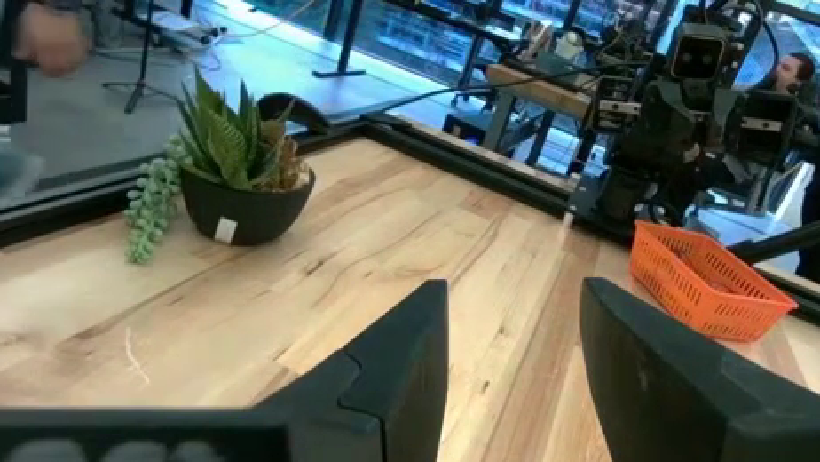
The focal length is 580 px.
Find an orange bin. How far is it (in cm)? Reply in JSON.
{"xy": [710, 290], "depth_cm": 53.0}
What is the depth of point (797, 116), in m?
0.549
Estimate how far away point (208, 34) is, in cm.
414.7
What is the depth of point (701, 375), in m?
0.068
